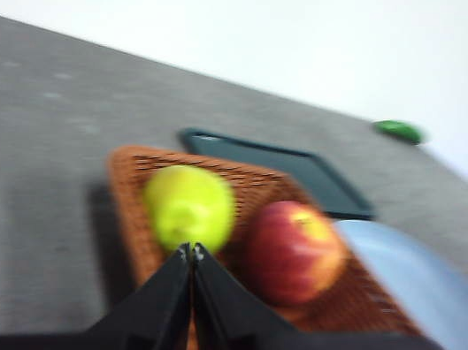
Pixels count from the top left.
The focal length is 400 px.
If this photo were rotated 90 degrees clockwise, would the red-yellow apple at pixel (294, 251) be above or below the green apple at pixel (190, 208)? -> below
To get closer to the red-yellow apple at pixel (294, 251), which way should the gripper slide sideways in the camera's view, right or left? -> right
